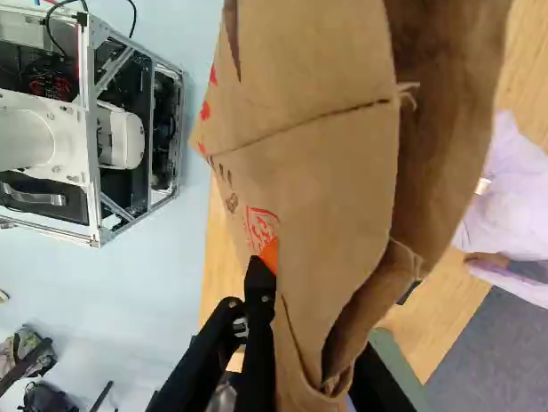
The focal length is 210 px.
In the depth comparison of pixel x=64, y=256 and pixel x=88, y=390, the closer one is pixel x=64, y=256.
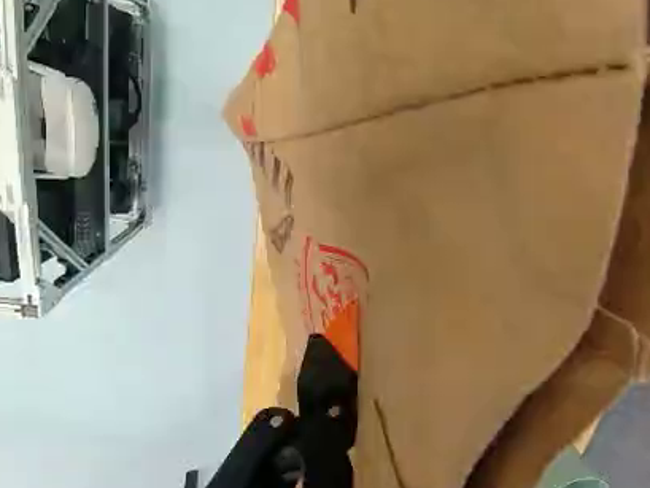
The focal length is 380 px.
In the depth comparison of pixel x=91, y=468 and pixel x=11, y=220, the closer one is pixel x=11, y=220.
